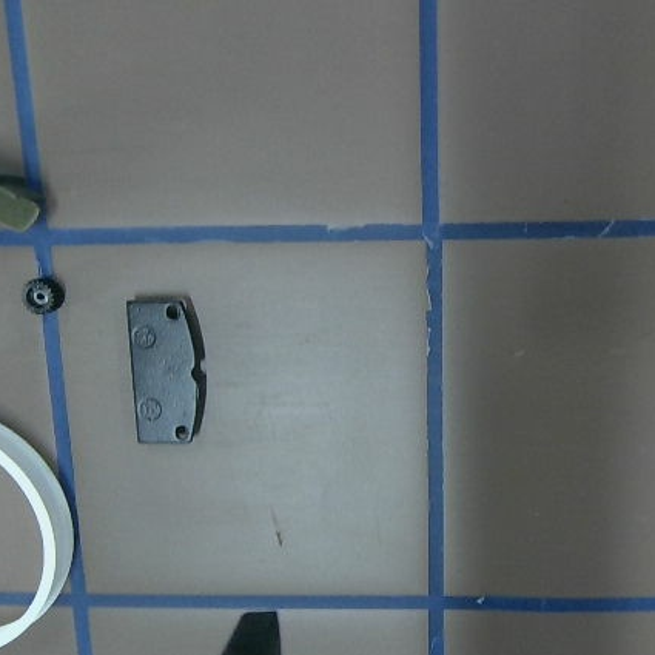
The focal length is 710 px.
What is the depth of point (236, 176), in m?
0.426
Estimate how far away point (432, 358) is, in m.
0.441
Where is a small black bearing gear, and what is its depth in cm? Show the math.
Location: (43, 293)
Edge pixels: (23, 295), (63, 295)
Span in the image = 63 − 23 = 40 px
Real span ≈ 2.4 cm
Depth = focal length × real span ÷ span in the image = 710 × 2.4 ÷ 40 = 42.6 cm
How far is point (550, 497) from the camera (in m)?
0.455
